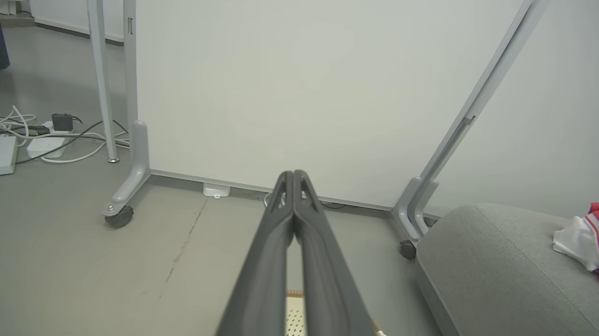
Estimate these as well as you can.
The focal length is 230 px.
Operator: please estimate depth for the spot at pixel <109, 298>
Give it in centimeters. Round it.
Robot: Roughly 49 cm from the viewpoint.
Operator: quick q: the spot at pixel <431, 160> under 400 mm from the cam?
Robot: no
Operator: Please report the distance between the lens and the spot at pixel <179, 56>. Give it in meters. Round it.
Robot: 0.58 m, roughly.
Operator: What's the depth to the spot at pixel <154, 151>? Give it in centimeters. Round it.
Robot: 72 cm, roughly.
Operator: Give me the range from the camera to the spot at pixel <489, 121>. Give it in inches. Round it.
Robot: 30 in, roughly.
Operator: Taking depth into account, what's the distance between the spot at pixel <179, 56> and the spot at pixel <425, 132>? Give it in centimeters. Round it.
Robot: ~78 cm
